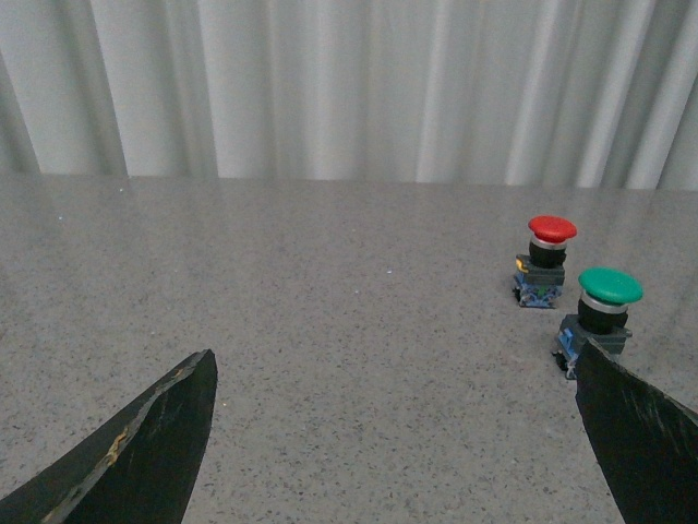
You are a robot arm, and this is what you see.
<question>Pixel (656, 454) — depth? (in inches) Format: JSON</question>
<answer>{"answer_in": 3.0}</answer>
<question>Pixel (387, 242) vs pixel (21, 409): is the first one farther from the camera? Format: JSON</question>
<answer>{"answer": true}</answer>
<question>I want the depth gap: how far behind pixel (390, 393) is pixel (562, 62)? (in inches) Format: JSON</question>
<answer>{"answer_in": 12.7}</answer>
<question>Can you tell me which is farther away, pixel (229, 364) or pixel (557, 477)? Format: JSON</question>
<answer>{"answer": "pixel (229, 364)"}</answer>
<question>In the actual world, pixel (387, 242) is how far from pixel (229, 364)? (in inches) Format: JSON</question>
<answer>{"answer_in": 9.6}</answer>
